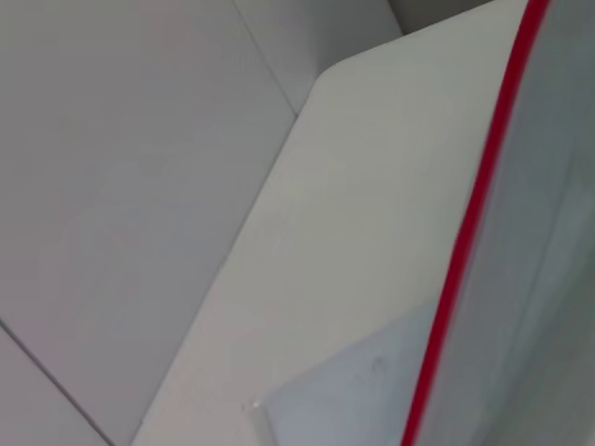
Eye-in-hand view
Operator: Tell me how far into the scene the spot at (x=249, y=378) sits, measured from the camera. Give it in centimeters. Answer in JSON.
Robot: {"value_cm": 47.0}
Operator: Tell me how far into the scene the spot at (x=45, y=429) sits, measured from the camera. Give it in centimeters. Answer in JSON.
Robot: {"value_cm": 41.7}
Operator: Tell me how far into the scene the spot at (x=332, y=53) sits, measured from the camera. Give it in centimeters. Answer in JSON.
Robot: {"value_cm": 88.5}
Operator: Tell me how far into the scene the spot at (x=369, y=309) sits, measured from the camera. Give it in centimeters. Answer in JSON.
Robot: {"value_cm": 46.3}
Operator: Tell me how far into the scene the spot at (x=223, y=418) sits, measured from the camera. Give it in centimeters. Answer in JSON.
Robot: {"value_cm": 45.0}
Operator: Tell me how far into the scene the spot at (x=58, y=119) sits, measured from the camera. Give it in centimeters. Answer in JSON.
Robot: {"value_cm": 47.8}
